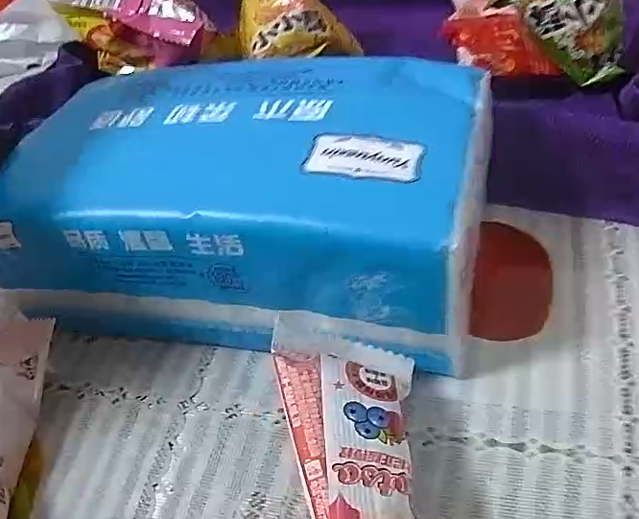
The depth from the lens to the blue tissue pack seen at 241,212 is 5.4 inches.
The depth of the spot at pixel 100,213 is 5.9 inches.
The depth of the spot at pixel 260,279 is 5.8 inches.
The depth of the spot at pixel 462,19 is 11.7 inches.
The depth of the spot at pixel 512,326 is 6.7 inches.
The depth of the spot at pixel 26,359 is 6.8 inches.
